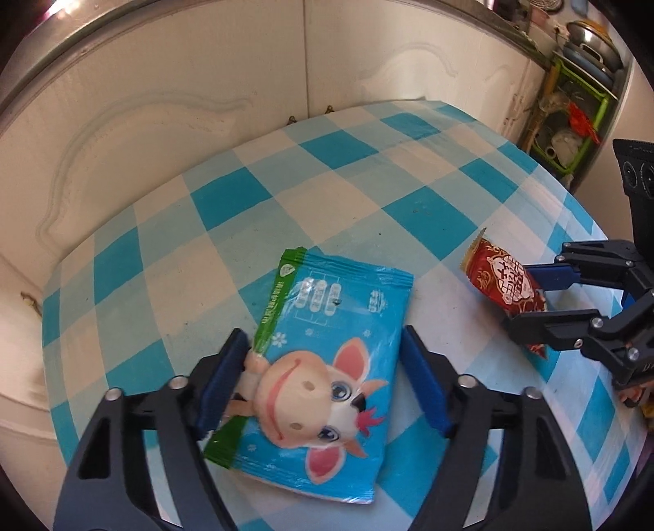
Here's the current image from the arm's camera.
Camera distance of the surface at (199, 380)? Tell me briefly. About 74 millimetres from the camera.
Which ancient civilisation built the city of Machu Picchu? The Inca
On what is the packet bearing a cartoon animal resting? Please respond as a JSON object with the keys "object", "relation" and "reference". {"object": "packet bearing a cartoon animal", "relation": "on", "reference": "checked tablecloth"}
What's the depth of the cartoon cow near (300, 402) in this frame? Tell me briefly. About 95 millimetres.
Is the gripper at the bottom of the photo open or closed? Open
Which is closer: the blue-and-white checked table near (368, 213), the red packet near (505, 282)? Answer in a sentence. The red packet is nearer.
which is deeper the surface at (219, 453) or the surface at (310, 148)
Answer in a sentence. It would be the surface at (310, 148).
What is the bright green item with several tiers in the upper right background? It is a shelving rack holding various household items.
